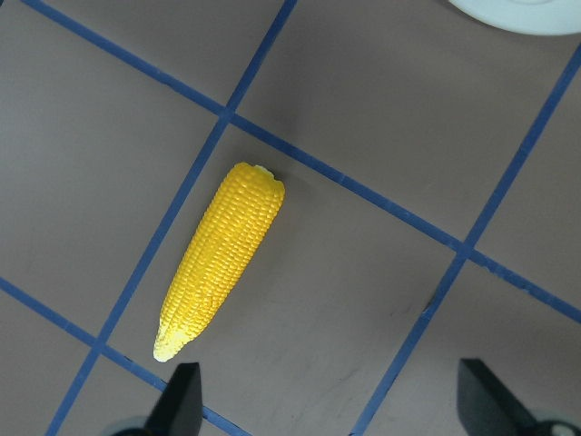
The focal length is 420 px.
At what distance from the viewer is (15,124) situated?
0.385 meters

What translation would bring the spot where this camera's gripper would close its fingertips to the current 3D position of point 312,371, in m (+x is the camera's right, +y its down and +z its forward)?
(0.004, 0.076, 0.207)

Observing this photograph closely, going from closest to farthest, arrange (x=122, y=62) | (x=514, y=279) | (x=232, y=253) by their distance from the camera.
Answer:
(x=232, y=253), (x=514, y=279), (x=122, y=62)

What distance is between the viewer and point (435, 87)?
0.358 meters

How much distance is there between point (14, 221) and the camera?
38.6cm

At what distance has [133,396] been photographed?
379mm

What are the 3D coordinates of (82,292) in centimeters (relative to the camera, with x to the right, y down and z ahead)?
(-19.3, 6.9, 38.2)

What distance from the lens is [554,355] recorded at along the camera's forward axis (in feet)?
1.157

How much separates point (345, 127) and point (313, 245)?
0.106 m

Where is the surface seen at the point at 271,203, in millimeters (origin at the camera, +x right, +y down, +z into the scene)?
(-18, -11, 332)

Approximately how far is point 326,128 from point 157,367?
26.1 cm

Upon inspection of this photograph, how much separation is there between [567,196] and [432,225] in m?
0.114

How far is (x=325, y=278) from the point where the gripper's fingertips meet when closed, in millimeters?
206

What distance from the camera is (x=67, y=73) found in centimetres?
38.1

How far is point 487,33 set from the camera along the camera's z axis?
1.163 ft

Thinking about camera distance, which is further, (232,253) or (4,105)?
(4,105)

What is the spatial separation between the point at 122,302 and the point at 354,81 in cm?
28.5

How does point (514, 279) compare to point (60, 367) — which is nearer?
point (514, 279)

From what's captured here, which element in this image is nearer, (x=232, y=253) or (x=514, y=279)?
(x=232, y=253)

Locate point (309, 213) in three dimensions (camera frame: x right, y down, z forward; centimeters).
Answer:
(1.3, -0.3, 36.7)

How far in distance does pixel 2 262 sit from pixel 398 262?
36.2 centimetres

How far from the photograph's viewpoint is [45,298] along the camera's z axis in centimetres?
38.4

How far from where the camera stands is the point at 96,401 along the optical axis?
1.251ft

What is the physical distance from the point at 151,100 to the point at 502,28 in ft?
1.003

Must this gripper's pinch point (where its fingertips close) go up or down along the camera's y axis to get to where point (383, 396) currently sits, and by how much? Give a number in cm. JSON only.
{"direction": "down", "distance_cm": 9.6}

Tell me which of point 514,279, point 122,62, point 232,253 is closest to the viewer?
point 232,253

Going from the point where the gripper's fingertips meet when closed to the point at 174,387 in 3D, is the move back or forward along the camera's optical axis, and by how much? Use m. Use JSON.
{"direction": "back", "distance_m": 0.033}
